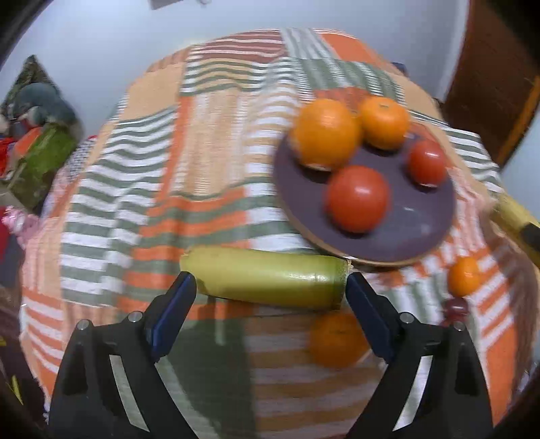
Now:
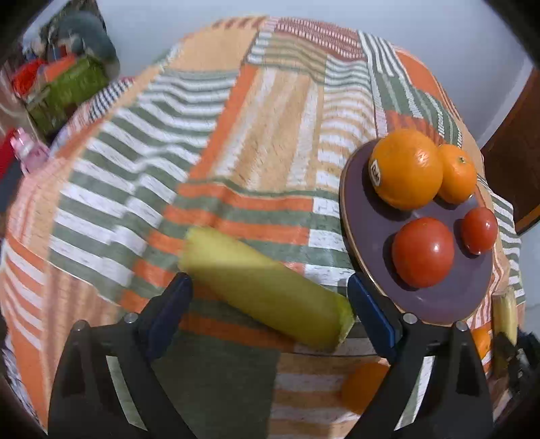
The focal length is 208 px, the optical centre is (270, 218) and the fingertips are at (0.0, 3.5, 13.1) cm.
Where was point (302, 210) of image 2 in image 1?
[239, 198]
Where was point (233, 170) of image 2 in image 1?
[183, 183]
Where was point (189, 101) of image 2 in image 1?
[143, 142]
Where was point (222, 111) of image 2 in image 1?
[171, 142]
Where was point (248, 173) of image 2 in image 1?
[196, 183]
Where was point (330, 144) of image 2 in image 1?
[259, 139]
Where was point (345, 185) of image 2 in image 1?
[273, 167]
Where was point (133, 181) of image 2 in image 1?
[113, 217]
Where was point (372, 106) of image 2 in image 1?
[296, 93]
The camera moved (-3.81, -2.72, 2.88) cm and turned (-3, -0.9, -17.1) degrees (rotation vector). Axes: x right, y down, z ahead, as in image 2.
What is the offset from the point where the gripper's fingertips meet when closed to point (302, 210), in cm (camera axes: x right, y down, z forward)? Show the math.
In image 1: (239, 198)
Lens distortion: small
Corrected for the turn = (239, 198) rotated by (3, 0.9, 17.1) degrees = (251, 179)
Disparity in x = 251 − 302 = -51 px
Pixels from centre = 251 − 270 = -19 px
Depth = (focal length × move right − pixels from centre × move ahead) / disparity = (208 × (-3.81) − (-19) × 2.88) / (-51) = (-792.48 − (-54.72)) / (-51) = -737.76 / (-51) = 14.5 cm
Right of the camera = (x − centre x) × depth / focal length = (302 − 270) × 14.5 / 208 = 2.2 cm
Down from the camera = (y − centre y) × depth / focal length = (210 − 218) × 14.5 / 208 = -0.6 cm
Offset = (right, down, depth) − fingertips = (2.2, -0.6, 14.5) − (0.0, 3.5, 13.1) = (2.2, -4.1, 1.4) cm
Between the fingers? no
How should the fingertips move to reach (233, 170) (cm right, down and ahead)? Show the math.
In image 1: (183, 183)
Lens distortion: too large to triangulate
Depth ≈ 15.8 cm
Right of the camera ≈ -3.0 cm
Down from the camera ≈ -3.7 cm
Offset = (right, down, depth) − fingertips = (-3.0, -3.7, 15.8) − (0.0, 3.5, 13.1) = (-3.0, -7.2, 2.7) cm
Between the fingers? no
